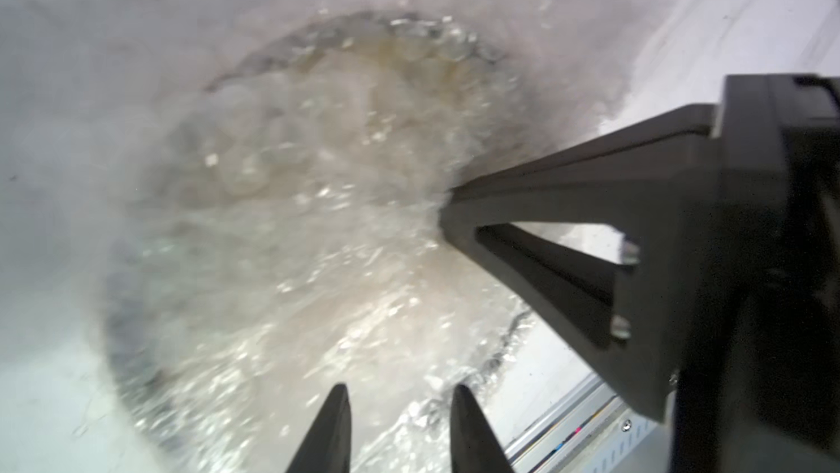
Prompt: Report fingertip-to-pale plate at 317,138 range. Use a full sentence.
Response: Measured from the fingertips, the pale plate at 317,138 is 7.2 cm away.

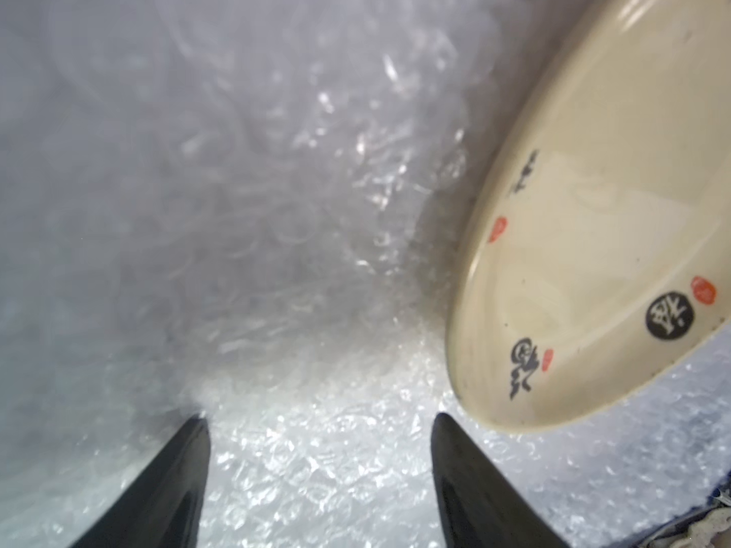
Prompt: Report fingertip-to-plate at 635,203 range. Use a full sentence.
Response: Measured from the fingertips, the plate at 635,203 is 11.1 cm away.

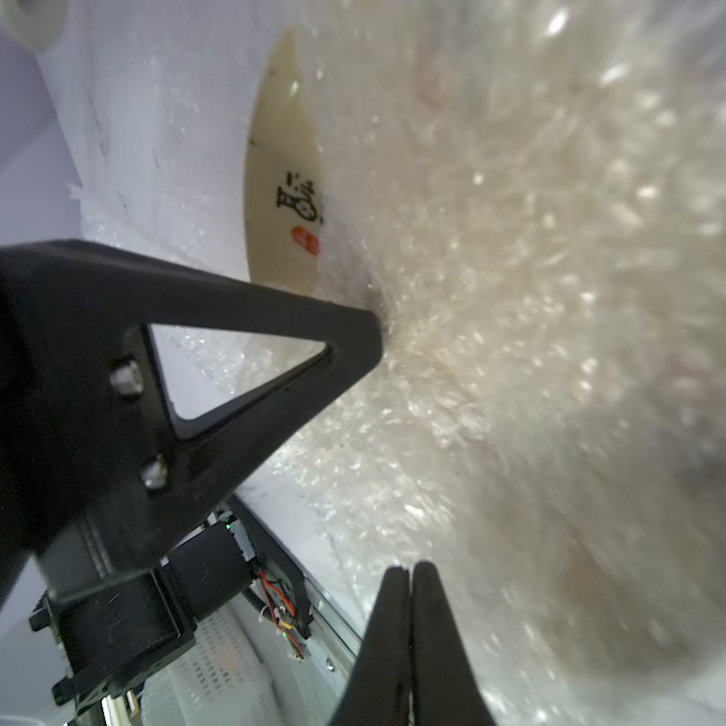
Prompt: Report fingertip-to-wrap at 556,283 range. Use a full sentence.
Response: Measured from the fingertips, the wrap is 7.2 cm away.

